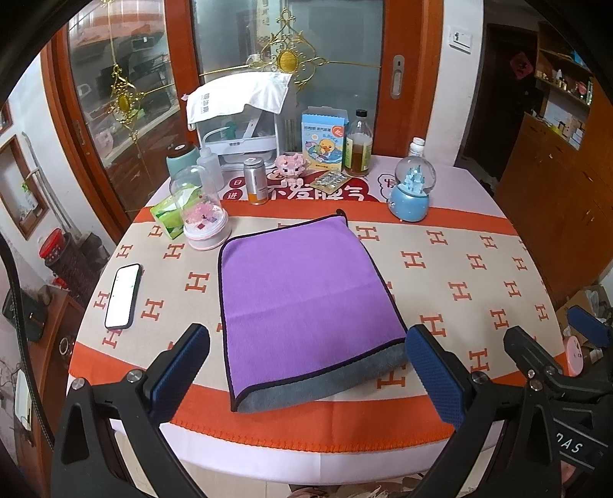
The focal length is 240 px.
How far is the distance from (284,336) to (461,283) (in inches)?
14.46

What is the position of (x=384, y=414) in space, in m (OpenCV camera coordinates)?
(0.115, 0.224, 0.274)

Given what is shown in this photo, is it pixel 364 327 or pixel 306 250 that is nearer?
pixel 364 327

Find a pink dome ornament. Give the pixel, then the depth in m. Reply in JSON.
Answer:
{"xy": [203, 214], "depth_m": 0.446}

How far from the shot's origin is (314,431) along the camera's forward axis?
0.865 ft

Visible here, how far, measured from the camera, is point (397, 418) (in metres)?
0.27

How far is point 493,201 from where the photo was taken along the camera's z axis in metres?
0.61

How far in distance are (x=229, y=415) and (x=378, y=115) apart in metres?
0.90

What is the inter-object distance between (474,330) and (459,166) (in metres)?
2.86

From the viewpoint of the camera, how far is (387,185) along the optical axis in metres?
0.63

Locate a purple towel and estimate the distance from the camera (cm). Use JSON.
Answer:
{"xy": [307, 295], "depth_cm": 40.4}

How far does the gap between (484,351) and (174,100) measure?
1.21 meters

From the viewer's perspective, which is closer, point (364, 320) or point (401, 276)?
point (364, 320)

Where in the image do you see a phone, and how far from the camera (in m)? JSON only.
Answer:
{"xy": [123, 295], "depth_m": 0.391}

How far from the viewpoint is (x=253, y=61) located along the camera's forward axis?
21.58 inches

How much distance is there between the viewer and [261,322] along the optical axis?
0.37 meters

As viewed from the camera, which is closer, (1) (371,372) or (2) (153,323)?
(1) (371,372)

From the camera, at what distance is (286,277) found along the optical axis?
426 millimetres

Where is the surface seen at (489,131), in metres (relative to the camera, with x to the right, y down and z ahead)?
(2.375, -1.647, 2.003)

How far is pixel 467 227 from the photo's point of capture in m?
0.52
